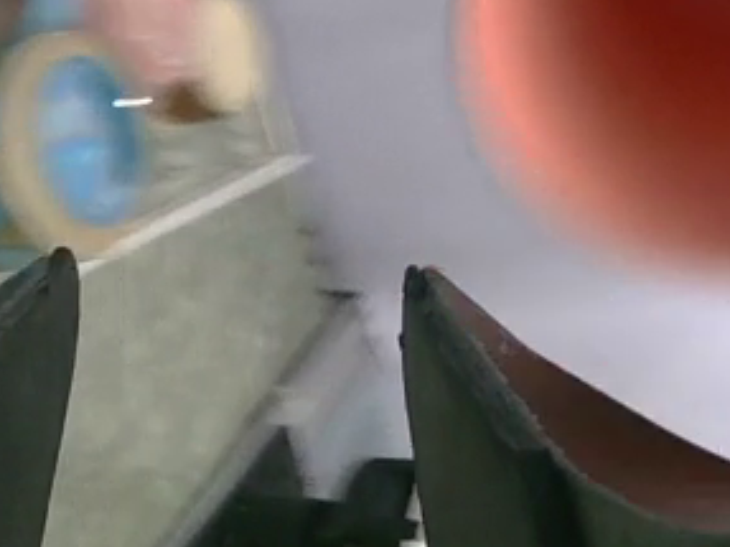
[request] Distance from camera: which is greater, the surface at (181, 393) or the surface at (85, 245)?
[reply] surface at (181, 393)
[request] Is the surface at (95, 387) more distant from the camera than 800 mm?
[reply] no
[request] Give the depth of the surface at (573, 405) relative to the camera. Report lengths in millimeters. Digits only.
[reply] 95
[request] From where the camera stands, is the surface at (19, 540) or the surface at (227, 400) closer?
[reply] surface at (19, 540)
[request] What depth would a depth sensor at the camera report for the surface at (242, 540), in millimeters? Digits only.
[reply] 691
[request] Find the distance between the surface at (19, 540) and the surface at (242, 540). Report lengths in millimeters. Digits only.
[reply] 592
